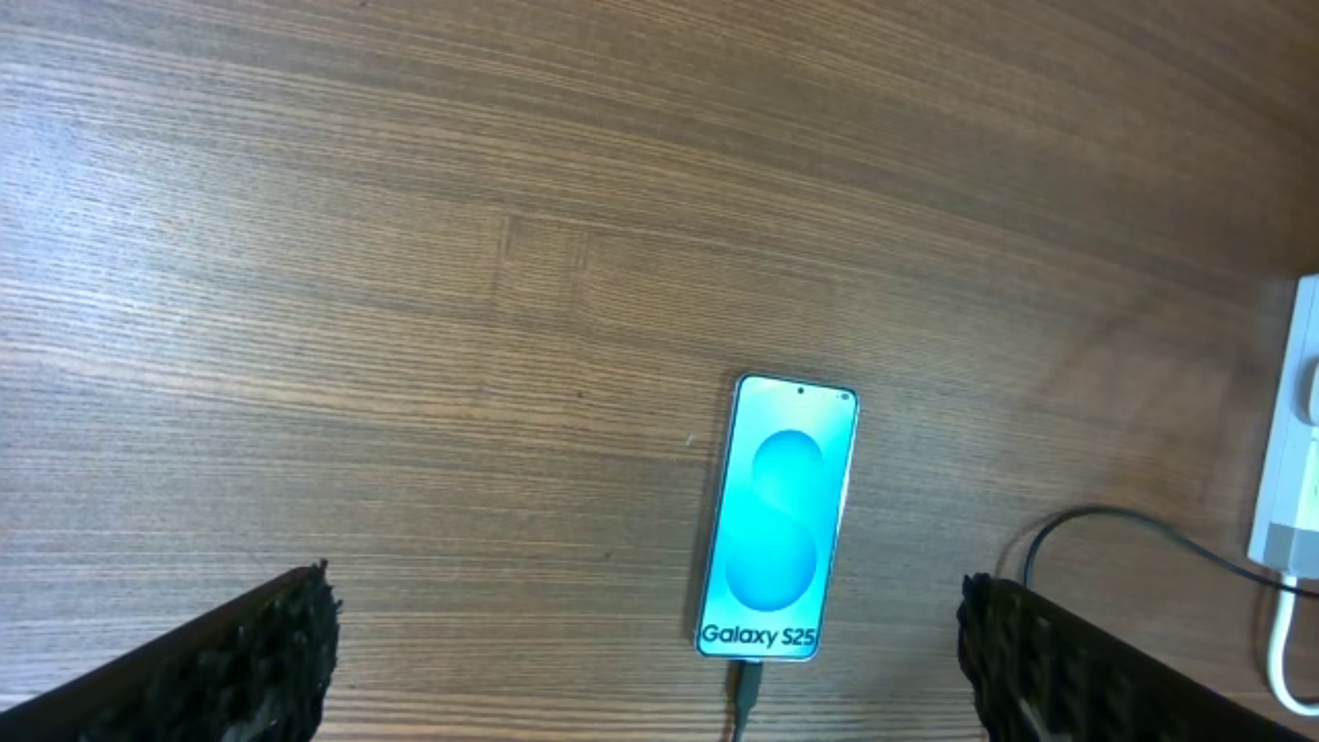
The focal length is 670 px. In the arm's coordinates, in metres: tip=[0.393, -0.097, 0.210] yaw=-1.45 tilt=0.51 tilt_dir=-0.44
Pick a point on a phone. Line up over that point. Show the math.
Phone: at (773, 528)
Going straight down, the gripper lands at: (519, 432)
Error right in the image ≈ 0.129 m
Error up in the image ≈ -0.052 m
Image right, in the arm's axes = (cos(yaw), sin(yaw)) = (cos(-1.45), sin(-1.45)) = (0.121, -0.993)
Image up, in the arm's axes = (-sin(yaw), cos(yaw)) = (0.993, 0.121)
Move = error right × image right + error up × image up = 0.129 × (0.121, -0.993) + (-0.052) × (0.993, 0.121) = (-0.036, -0.134) m
Goal = tip + move = (0.393, -0.097) + (-0.036, -0.134) = (0.357, -0.231) m
Length of the move = √((-0.036)² + (-0.134)²) = 0.139 m
Lined up already (within 0.02 m)? 0.139 ≥ 0.02, so no
